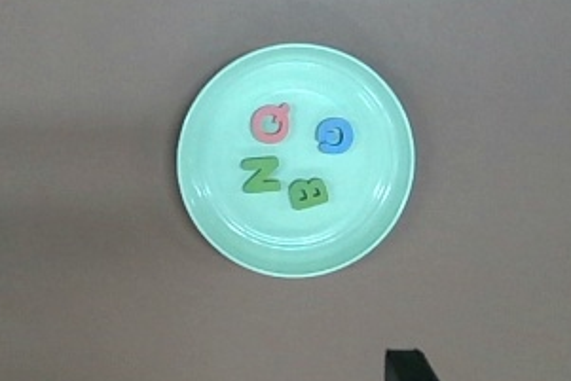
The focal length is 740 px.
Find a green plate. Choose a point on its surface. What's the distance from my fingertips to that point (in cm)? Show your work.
Where the fingertips would meet: at (168, 364), depth ≈ 16.4 cm
Green plate: at (294, 141), depth ≈ 63.1 cm
Forward = object depth - fingertip depth = 63.1 - 16.4 = 46.7 cm
Right of the fingertips ≈ 7.8 cm
Down from the fingertips ≈ -2.2 cm
Straight-line distance = sqrt(forward^2 + right^2 + down^2) = sqrt(46.7^2 + 7.8^2 + (-2.2)^2) = 47.4 cm
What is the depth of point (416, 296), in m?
0.648
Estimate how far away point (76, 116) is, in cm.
63.1
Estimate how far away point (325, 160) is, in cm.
63.3
